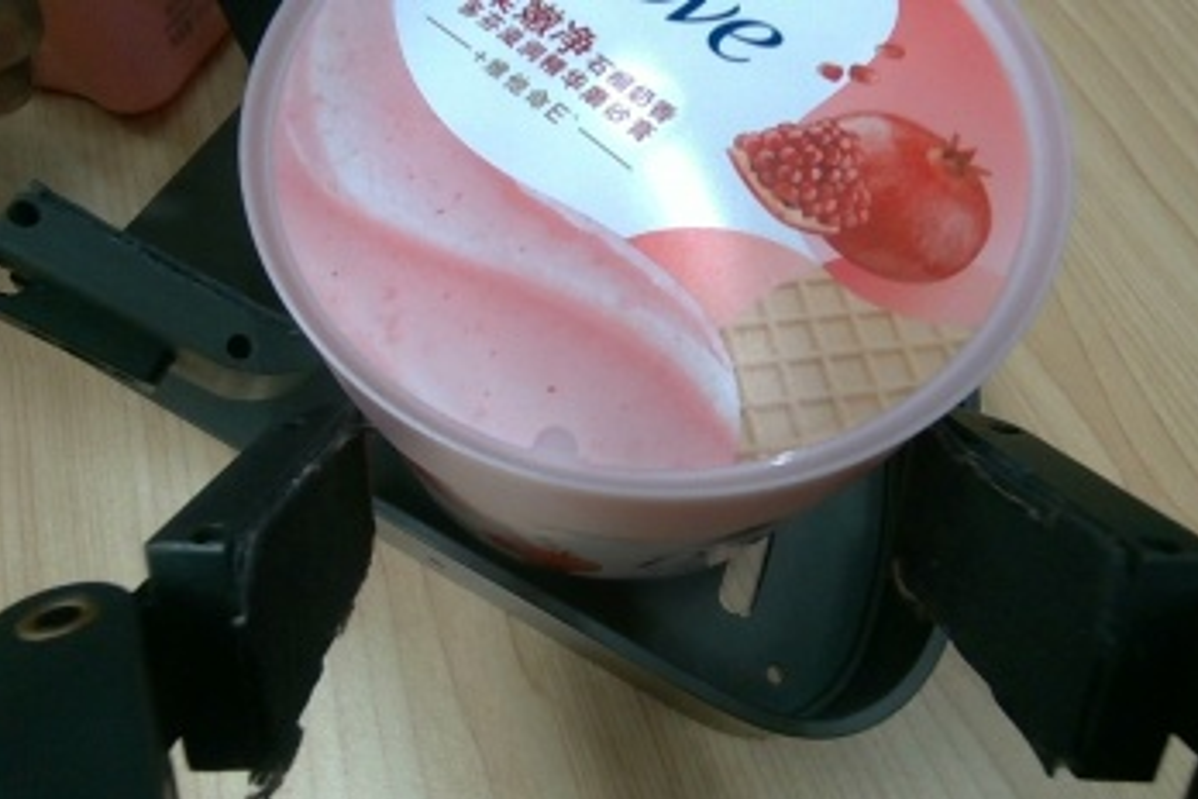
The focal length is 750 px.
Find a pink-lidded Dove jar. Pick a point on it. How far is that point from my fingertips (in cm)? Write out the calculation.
Where the fingertips would meet: at (619, 456), depth ≈ 11.2 cm
Pink-lidded Dove jar: at (659, 232), depth ≈ 8.2 cm
Forward = object depth - fingertip depth = 8.2 - 11.2 = -3.0 cm
Right of the fingertips ≈ 0.2 cm
Down from the fingertips ≈ -2.6 cm
Distance = √(forward² + right² + down²) = √((-3.0)² + 0.2² + (-2.6)²) = 4.0 cm
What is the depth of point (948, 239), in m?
0.08
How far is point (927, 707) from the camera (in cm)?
15.9
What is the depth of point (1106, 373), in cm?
18.8
